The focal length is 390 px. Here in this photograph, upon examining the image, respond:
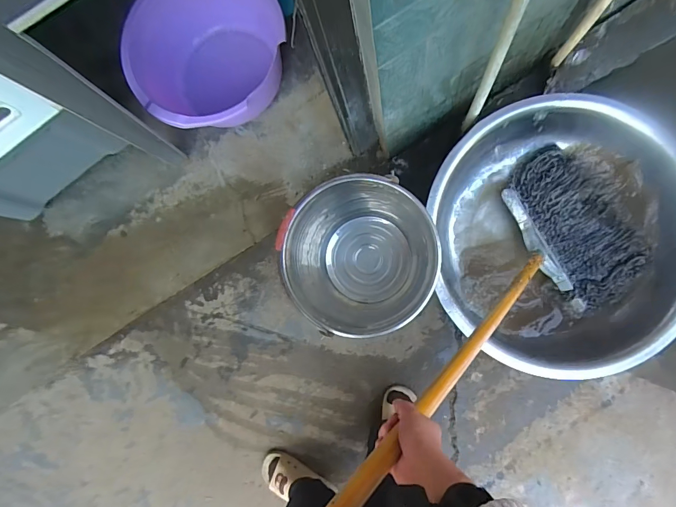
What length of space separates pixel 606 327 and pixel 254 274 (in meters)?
0.916

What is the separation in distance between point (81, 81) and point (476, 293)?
1.011 metres

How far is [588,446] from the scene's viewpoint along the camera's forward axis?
99.3 centimetres

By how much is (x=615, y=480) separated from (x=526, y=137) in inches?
36.43

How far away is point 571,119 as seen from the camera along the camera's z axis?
1.068m

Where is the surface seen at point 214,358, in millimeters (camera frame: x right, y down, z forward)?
(-344, 295, 1124)

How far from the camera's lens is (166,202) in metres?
1.158

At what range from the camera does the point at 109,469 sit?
117.1 centimetres

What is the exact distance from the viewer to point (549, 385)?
1.011 meters

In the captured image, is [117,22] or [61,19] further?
[117,22]

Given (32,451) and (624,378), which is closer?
(624,378)

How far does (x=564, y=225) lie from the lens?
3.280 ft

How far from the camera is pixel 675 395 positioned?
983mm

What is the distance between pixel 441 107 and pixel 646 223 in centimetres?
62.0

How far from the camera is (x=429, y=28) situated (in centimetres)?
61.8

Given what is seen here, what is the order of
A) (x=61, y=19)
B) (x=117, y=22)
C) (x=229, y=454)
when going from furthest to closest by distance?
1. (x=229, y=454)
2. (x=117, y=22)
3. (x=61, y=19)

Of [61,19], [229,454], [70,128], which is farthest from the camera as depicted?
[229,454]

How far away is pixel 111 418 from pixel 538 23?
1472 millimetres

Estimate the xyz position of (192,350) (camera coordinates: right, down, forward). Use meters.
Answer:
(-0.405, 0.272, 1.132)

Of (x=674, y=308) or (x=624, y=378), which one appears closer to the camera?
(x=674, y=308)

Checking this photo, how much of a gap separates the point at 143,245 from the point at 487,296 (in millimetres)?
985

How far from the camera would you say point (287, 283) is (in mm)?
818

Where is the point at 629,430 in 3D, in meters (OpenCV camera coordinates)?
(0.770, 0.466, 0.991)
